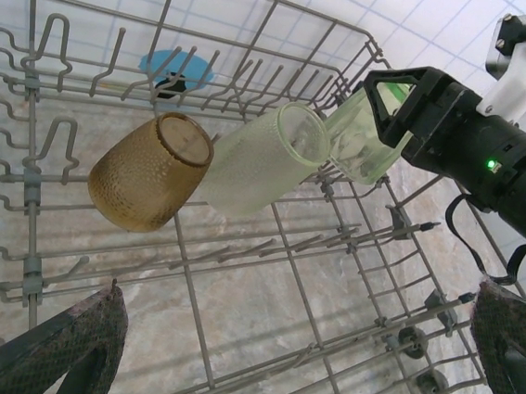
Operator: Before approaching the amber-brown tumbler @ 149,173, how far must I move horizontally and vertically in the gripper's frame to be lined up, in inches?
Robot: Left 4.1 inches, down 1.6 inches
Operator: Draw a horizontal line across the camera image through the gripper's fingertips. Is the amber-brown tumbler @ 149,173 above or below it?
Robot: Above
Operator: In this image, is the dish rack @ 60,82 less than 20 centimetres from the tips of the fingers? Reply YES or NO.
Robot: NO
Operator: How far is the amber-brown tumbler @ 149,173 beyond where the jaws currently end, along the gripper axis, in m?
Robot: 0.157 metres
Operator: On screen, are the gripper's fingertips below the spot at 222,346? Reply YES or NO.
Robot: NO
